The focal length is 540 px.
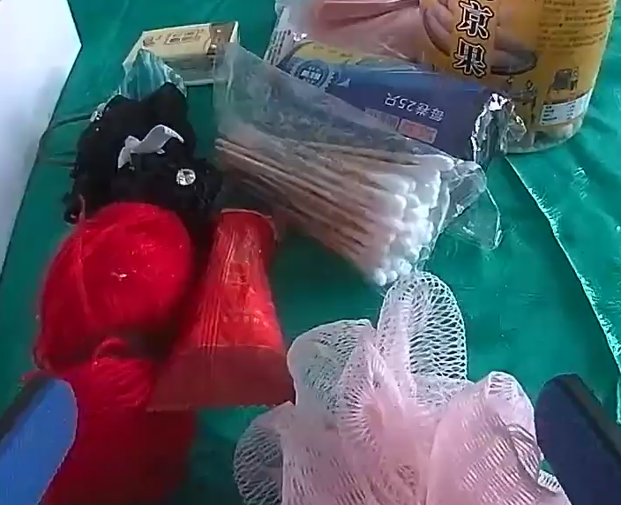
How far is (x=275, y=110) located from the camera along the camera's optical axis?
0.798 feet

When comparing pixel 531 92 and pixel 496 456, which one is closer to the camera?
pixel 496 456

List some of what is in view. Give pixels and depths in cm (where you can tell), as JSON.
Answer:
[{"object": "red yarn ball", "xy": [119, 322], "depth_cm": 17.2}, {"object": "pink mesh bath pouf", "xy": [410, 499]}, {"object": "red packet", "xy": [234, 322], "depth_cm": 17.2}, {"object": "blue packet", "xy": [384, 101], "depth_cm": 23.9}, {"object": "black hair accessory", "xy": [145, 163], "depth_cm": 23.4}]

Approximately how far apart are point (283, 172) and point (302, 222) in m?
0.023

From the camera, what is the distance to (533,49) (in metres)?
0.231

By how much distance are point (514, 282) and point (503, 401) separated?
10.2cm

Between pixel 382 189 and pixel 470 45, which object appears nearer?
pixel 382 189

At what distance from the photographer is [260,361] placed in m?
0.163

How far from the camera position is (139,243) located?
19.0 cm

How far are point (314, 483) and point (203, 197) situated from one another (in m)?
0.133

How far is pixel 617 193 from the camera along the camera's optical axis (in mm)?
255

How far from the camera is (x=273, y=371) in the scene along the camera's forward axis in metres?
0.161

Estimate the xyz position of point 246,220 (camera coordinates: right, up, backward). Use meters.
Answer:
(-0.027, 0.013, -0.228)

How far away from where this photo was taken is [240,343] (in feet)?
0.544

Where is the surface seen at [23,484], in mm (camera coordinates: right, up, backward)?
(-53, -44, -84)

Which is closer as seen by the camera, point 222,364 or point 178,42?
point 222,364

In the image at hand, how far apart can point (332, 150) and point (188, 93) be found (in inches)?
6.68

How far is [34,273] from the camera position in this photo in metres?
0.257
